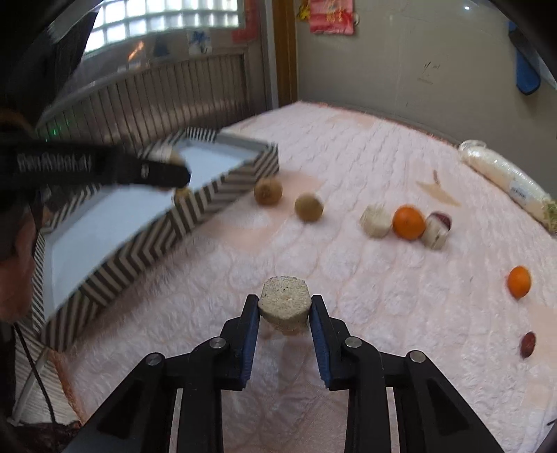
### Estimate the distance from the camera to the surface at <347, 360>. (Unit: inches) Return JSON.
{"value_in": 2.8}

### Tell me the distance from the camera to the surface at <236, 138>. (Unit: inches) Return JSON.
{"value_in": 10.5}

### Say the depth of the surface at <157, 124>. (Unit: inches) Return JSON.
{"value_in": 15.4}

